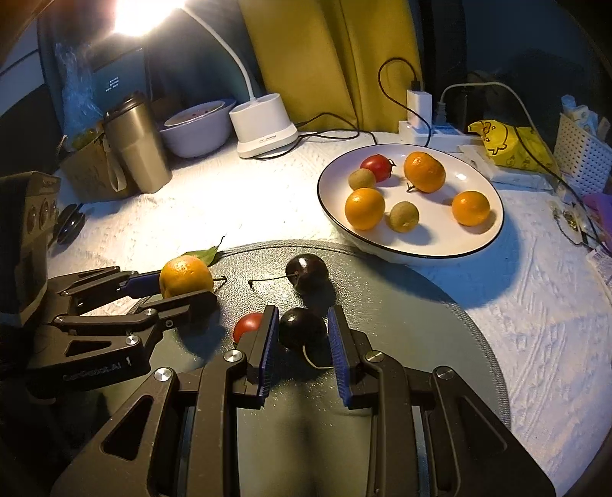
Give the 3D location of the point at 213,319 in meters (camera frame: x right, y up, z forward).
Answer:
(-0.066, -0.051, 0.160)

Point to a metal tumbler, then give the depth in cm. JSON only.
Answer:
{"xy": [136, 147], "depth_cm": 26.2}

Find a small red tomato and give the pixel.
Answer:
[247, 327]

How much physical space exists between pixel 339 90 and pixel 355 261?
0.299 metres

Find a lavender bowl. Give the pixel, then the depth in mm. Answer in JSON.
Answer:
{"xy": [197, 134], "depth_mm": 327}

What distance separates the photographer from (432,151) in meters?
0.228

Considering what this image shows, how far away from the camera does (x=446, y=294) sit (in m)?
0.142

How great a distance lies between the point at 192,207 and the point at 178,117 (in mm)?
247

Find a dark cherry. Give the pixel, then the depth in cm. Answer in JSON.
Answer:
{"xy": [302, 329], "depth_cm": 12.6}

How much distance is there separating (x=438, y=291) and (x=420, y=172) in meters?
0.112

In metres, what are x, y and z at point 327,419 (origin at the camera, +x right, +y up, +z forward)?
(0.013, -0.093, 0.105)

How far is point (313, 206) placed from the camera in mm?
234

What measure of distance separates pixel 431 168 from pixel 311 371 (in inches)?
7.68

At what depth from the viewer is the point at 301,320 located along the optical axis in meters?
0.128

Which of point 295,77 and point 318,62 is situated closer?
point 318,62

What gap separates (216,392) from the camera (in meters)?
0.058

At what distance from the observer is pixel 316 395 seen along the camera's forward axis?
4.56 inches

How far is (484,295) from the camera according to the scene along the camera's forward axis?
0.135 meters

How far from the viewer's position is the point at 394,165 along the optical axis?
228mm

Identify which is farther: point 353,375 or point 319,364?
point 319,364
